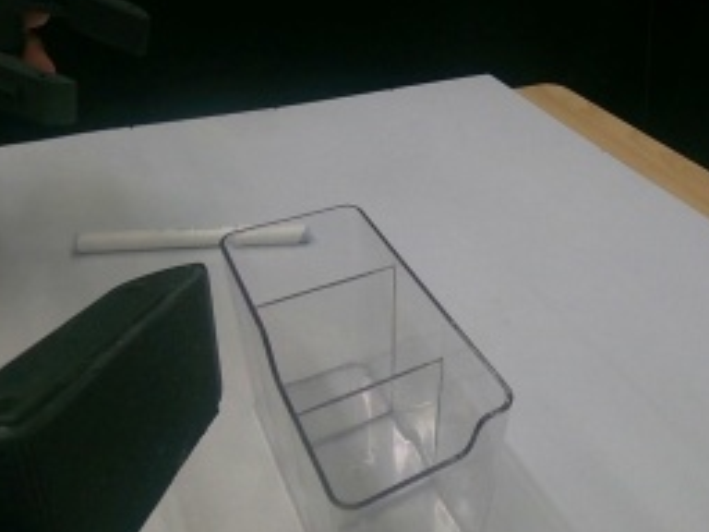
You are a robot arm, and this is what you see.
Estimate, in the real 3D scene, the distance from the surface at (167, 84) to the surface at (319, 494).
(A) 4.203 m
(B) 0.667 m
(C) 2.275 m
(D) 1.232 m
(B) 0.667 m
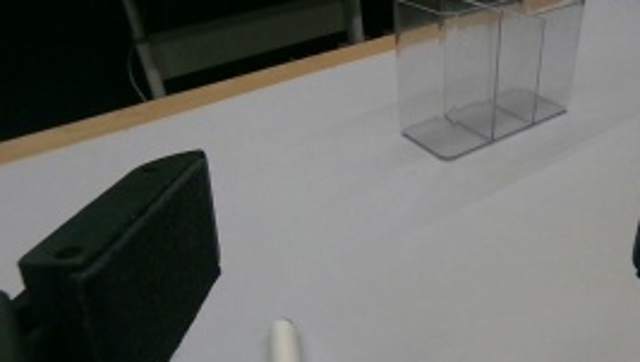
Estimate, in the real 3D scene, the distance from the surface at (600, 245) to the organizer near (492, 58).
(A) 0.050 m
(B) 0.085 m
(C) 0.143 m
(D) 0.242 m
(C) 0.143 m
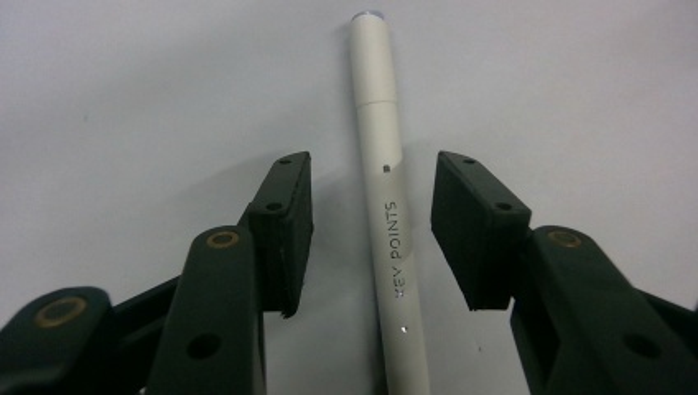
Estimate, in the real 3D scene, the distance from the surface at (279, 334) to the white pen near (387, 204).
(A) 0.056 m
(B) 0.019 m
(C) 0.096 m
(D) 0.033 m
(A) 0.056 m
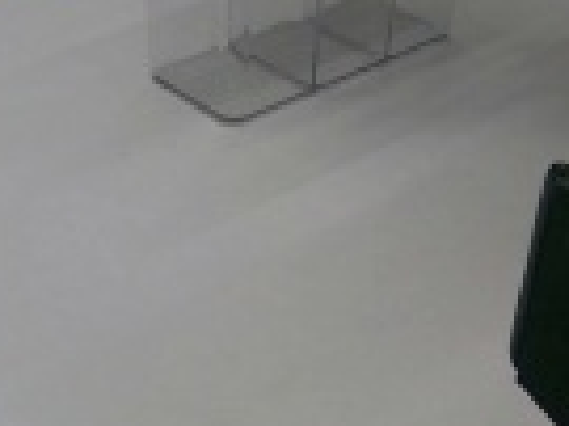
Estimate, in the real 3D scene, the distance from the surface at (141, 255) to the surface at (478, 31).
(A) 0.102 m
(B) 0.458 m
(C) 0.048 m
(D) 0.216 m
(D) 0.216 m
